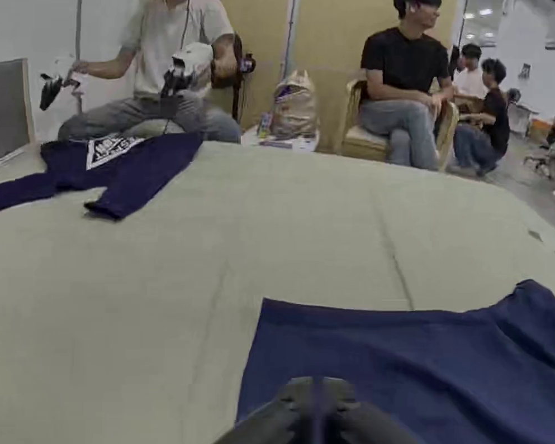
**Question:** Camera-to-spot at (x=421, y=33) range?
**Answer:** 1.35 meters

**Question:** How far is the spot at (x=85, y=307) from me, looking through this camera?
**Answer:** 0.38 meters

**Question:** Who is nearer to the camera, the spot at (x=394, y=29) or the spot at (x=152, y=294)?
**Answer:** The spot at (x=152, y=294)

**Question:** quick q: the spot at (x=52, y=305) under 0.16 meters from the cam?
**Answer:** No

